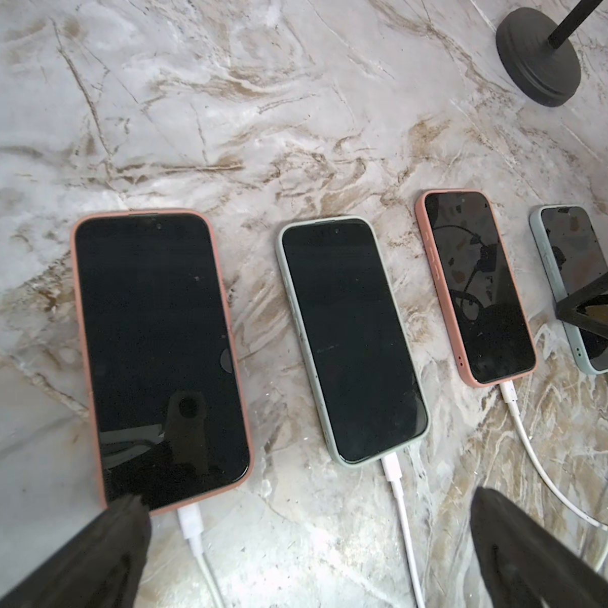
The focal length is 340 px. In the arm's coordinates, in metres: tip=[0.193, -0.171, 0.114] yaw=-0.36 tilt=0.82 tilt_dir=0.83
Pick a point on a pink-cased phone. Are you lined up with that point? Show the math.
Pink-cased phone: at (468, 378)
Spot straight below the gripper: (244, 468)
Offset right in the image ≈ 0.163 m
Offset up in the image ≈ 0.050 m
Image right, in the arm's axes = (cos(yaw), sin(yaw)) = (cos(-0.36), sin(-0.36)) = (0.936, -0.352)
Image up, in the arm's axes = (-sin(yaw), cos(yaw)) = (0.352, 0.936)
Move = offset right × image right + offset up × image up = 0.163 × (0.936, -0.352) + 0.050 × (0.352, 0.936) = (0.170, -0.011) m
Target = tip + move = (0.193, -0.171) + (0.170, -0.011) = (0.363, -0.182) m
Distance to move = √(0.170² + (-0.011)²) = 0.170 m
Lined up (within 0.02 m)? 0.170 ≥ 0.02, so no
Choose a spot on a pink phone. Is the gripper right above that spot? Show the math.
Pink phone: at (492, 343)
Spot straight below the gripper: (244, 468)
Offset right in the image ≈ 0.185 m
Offset up in the image ≈ 0.075 m
Image right, in the arm's axes = (cos(yaw), sin(yaw)) = (cos(-0.36), sin(-0.36)) = (0.936, -0.352)
Image up, in the arm's axes = (-sin(yaw), cos(yaw)) = (0.352, 0.936)
Move = offset right × image right + offset up × image up = 0.185 × (0.936, -0.352) + 0.075 × (0.352, 0.936) = (0.200, 0.005) m
Target = tip + move = (0.193, -0.171) + (0.200, 0.005) = (0.393, -0.166) m
Distance to move = √(0.200² + 0.005²) = 0.200 m
Lined up (within 0.02 m)? 0.200 ≥ 0.02, so no
